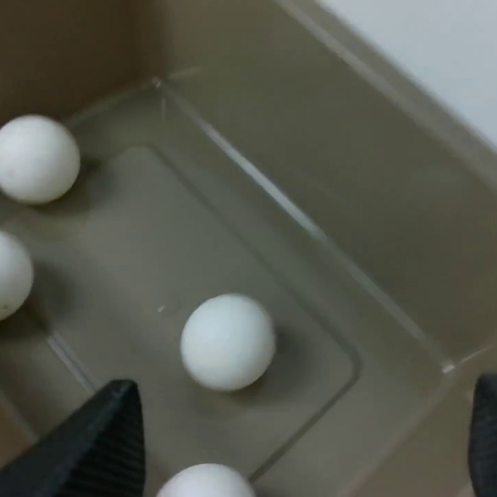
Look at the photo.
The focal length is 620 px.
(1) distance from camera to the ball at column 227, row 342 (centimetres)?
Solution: 26.4 cm
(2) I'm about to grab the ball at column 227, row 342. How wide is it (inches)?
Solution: 1.7 in
